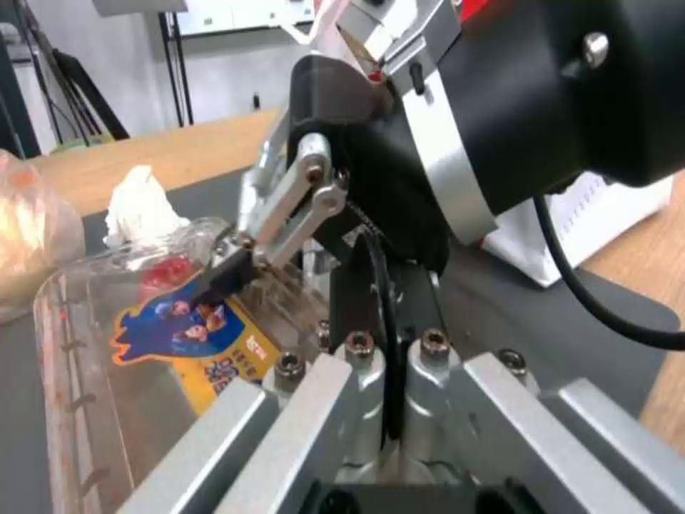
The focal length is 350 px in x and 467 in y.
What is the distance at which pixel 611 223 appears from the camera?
0.781 feet

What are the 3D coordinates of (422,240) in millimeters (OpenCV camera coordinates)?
(33, -5, 138)

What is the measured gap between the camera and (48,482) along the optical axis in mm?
141

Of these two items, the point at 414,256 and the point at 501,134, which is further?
the point at 414,256

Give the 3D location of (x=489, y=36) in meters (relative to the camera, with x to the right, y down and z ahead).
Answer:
(0.041, -0.046, 0.096)

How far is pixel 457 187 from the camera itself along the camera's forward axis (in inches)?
4.06

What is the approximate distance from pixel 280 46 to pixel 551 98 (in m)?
3.628

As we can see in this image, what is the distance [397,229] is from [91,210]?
351 millimetres

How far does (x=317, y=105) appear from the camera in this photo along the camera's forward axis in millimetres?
100

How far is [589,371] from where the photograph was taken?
17.7 cm

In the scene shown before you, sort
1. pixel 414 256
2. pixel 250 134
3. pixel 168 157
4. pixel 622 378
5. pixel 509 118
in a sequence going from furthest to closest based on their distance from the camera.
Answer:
pixel 250 134 → pixel 168 157 → pixel 622 378 → pixel 414 256 → pixel 509 118

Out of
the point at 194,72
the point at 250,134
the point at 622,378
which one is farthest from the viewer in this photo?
the point at 194,72

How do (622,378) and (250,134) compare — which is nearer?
(622,378)

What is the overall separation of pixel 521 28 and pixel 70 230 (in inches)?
11.30

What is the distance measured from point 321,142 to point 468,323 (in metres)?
0.146

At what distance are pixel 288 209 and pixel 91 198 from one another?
1.210ft

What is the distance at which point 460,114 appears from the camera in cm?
9.7

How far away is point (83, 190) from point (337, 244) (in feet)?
1.283

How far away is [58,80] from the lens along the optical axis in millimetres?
2020

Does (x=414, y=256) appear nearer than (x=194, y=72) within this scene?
Yes

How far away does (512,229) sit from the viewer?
8.80 inches

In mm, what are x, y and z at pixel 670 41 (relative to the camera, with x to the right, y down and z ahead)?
(70, -34, 73)

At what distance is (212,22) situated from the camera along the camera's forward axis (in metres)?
2.688
